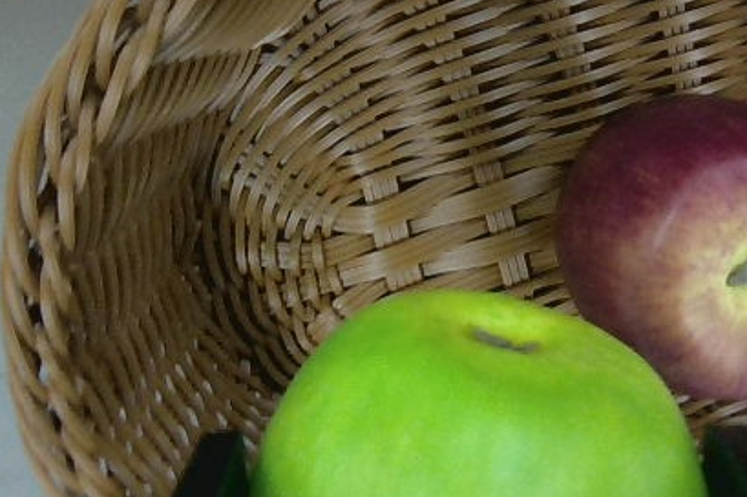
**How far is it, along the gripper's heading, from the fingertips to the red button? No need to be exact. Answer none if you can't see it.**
none

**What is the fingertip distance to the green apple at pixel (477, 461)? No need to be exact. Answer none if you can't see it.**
roughly 28 mm

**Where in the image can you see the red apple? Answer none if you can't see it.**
(724, 242)

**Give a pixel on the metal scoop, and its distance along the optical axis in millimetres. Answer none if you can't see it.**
none

